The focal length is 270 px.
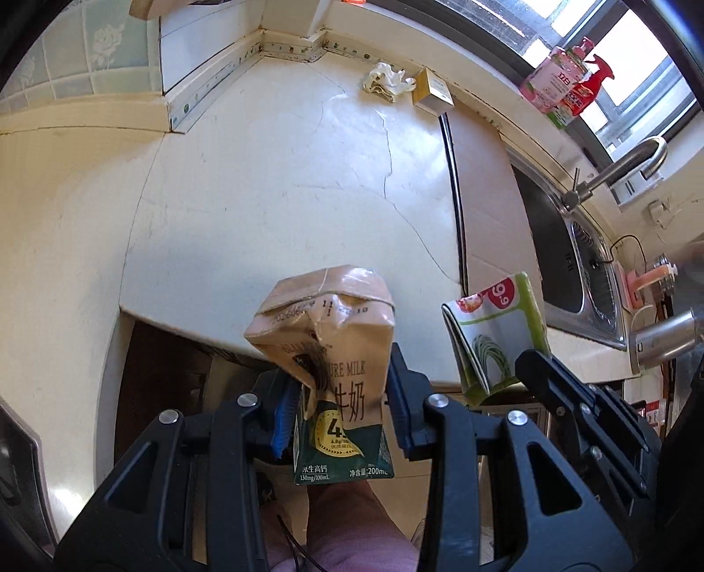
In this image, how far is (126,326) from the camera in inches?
6.77

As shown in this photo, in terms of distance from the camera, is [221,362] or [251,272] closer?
[251,272]

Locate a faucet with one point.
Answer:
(616, 172)

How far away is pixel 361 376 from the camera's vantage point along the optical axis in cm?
8.2

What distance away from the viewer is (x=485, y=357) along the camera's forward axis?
13.9 cm

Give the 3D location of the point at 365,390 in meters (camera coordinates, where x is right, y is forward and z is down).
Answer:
(0.006, 0.083, 0.036)

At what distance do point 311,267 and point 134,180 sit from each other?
19.6 cm

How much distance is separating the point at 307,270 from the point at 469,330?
0.432 ft

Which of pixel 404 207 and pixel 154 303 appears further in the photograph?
pixel 404 207

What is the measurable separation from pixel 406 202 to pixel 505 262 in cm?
15.3

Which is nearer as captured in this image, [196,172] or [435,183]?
[196,172]

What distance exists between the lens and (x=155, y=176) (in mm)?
200

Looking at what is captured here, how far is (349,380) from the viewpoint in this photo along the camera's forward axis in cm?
8.1

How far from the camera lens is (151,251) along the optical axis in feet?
0.589

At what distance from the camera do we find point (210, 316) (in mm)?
182

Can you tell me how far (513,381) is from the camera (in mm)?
131

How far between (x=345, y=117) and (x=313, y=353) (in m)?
0.327

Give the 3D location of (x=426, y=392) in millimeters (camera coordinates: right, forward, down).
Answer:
(26, 80, 36)
